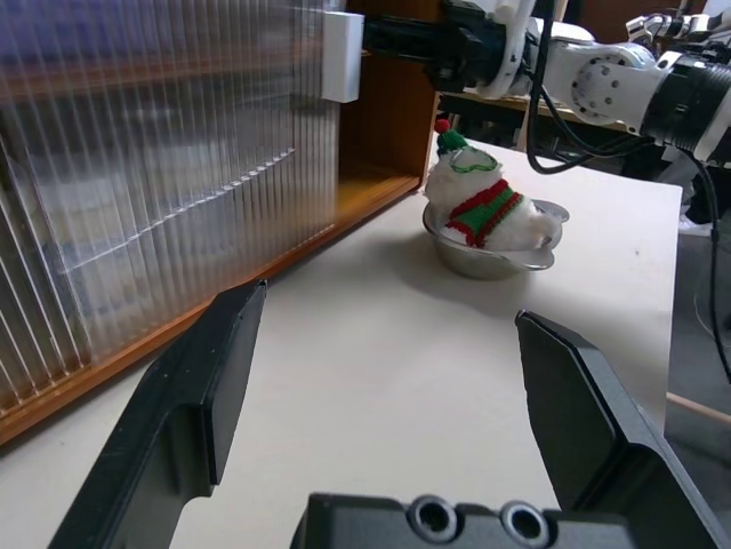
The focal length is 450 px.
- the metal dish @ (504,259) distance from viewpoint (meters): 0.356
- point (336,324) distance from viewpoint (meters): 0.323
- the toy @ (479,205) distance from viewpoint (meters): 0.377
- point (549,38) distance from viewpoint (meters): 0.331
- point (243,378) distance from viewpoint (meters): 0.088
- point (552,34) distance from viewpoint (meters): 0.334
